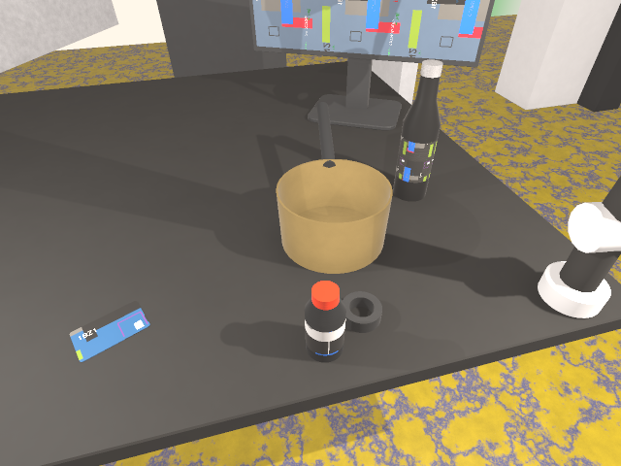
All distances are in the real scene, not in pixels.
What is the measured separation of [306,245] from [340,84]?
772 millimetres

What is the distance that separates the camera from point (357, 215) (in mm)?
668

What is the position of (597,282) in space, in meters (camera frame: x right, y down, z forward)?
(0.354, 0.062, 0.479)

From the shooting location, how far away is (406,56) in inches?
34.69

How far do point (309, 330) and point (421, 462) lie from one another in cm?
84.0

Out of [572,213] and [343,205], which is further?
[343,205]

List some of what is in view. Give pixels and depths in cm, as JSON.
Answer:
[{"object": "pot", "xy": [333, 203], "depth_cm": 68.5}, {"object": "bottle", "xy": [325, 322], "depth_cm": 41.3}, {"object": "card", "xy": [109, 330], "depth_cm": 49.6}, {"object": "monitor", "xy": [371, 40], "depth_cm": 88.0}]

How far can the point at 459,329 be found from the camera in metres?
0.492

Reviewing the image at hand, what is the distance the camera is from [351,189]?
0.659m

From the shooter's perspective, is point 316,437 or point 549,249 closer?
point 549,249

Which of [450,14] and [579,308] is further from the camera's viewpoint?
[450,14]

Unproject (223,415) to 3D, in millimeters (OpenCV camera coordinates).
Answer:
(-92, 193, 413)

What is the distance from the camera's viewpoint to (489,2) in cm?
77.5

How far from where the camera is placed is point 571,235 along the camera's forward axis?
1.548ft

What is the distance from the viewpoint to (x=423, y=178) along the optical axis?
674 millimetres

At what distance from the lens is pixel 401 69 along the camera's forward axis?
7.877 ft

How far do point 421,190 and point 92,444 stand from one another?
59.0 cm

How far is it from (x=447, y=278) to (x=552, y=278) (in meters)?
0.130
